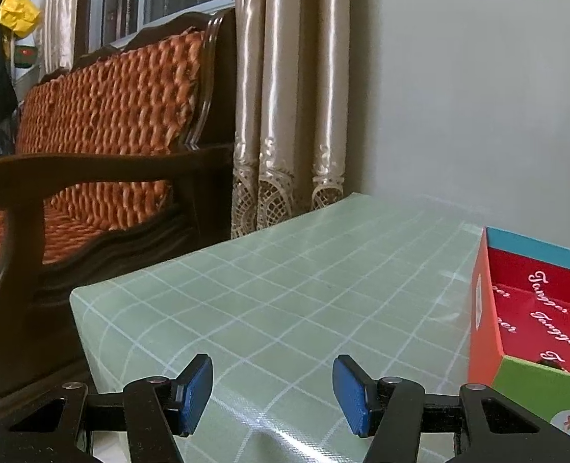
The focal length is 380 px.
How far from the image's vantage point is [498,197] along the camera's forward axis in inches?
23.00

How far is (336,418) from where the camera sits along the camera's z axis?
18.0 centimetres

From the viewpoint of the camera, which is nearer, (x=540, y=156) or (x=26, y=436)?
(x=26, y=436)

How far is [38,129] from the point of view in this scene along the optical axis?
4.497 feet

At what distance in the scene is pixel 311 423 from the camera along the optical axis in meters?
0.176

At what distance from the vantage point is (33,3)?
1.536 metres

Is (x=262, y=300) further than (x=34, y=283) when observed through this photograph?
No

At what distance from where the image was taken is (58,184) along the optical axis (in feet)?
1.617

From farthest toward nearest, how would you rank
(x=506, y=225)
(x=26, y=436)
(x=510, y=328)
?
(x=506, y=225) > (x=510, y=328) > (x=26, y=436)

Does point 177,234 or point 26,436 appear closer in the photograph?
point 26,436

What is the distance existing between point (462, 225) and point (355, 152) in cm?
27.8

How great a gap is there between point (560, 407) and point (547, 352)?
0.125 metres

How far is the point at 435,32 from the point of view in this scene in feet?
1.920

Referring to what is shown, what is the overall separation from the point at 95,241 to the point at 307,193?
1.352 feet

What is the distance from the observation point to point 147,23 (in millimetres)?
1189

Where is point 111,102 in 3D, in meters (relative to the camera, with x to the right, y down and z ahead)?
(-0.486, -0.379, 0.969)

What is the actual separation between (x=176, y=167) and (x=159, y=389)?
0.622m

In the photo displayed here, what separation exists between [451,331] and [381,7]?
2.078 ft

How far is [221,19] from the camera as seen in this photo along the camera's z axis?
0.711 meters

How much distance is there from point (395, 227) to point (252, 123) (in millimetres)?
321

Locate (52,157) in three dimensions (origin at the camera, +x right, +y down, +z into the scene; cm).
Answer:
(-33.0, -11.4, 46.9)

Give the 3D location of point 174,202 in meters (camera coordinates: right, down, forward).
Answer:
(-0.229, -0.062, 0.770)

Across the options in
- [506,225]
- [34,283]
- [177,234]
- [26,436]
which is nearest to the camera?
[26,436]
